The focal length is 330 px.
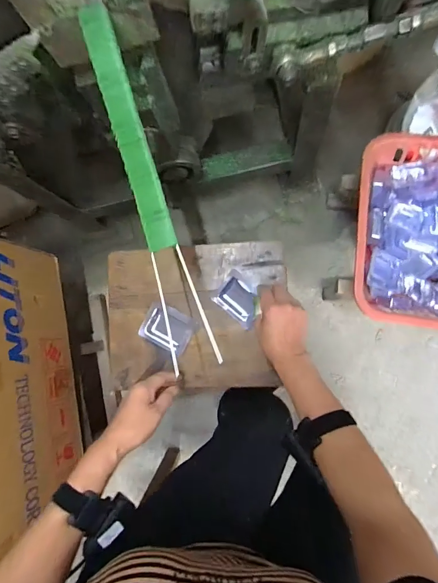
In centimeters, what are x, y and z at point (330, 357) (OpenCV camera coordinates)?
(34.8, 20.7, 103.6)

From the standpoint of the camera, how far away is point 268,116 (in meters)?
1.18

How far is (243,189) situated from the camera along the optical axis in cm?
103.7

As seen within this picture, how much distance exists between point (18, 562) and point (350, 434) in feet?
1.24

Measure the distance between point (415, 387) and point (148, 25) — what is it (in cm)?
108.1

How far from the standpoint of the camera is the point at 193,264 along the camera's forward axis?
57.7 cm

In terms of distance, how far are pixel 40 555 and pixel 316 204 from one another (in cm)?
103.8

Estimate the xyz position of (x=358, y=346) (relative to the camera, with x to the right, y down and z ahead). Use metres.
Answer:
(0.420, 0.166, 1.002)

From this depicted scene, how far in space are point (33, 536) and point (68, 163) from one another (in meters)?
0.90

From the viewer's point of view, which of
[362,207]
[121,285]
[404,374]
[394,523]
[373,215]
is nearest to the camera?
[394,523]

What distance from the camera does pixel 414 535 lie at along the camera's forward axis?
1.094 feet

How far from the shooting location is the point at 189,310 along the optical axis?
22.47 inches

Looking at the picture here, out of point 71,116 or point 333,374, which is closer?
point 71,116

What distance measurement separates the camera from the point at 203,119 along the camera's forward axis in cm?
75.1

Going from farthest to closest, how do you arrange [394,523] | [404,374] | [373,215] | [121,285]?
[404,374] → [373,215] → [121,285] → [394,523]

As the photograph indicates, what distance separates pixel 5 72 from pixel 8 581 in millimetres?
580

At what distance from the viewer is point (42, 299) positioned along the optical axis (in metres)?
0.74

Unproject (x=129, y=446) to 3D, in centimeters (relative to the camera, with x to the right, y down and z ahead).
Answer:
(-11.2, 19.5, 41.8)

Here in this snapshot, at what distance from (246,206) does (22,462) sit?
867 mm

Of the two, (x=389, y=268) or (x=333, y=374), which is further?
(x=333, y=374)

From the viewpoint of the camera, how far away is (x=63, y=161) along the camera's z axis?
949 millimetres

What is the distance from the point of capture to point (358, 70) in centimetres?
102.2

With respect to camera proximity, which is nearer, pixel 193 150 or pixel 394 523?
pixel 394 523
